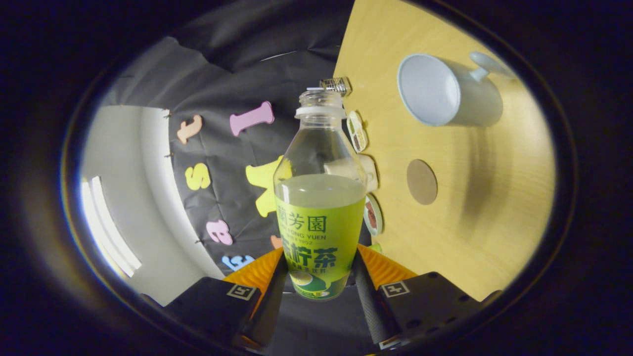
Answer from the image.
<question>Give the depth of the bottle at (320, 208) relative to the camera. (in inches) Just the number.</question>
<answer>3.1</answer>
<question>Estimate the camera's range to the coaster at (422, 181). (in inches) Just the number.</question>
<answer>11.5</answer>
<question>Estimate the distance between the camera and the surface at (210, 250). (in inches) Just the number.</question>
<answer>39.3</answer>
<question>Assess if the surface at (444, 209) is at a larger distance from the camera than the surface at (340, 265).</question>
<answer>yes</answer>
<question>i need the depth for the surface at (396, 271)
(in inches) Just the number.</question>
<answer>3.1</answer>
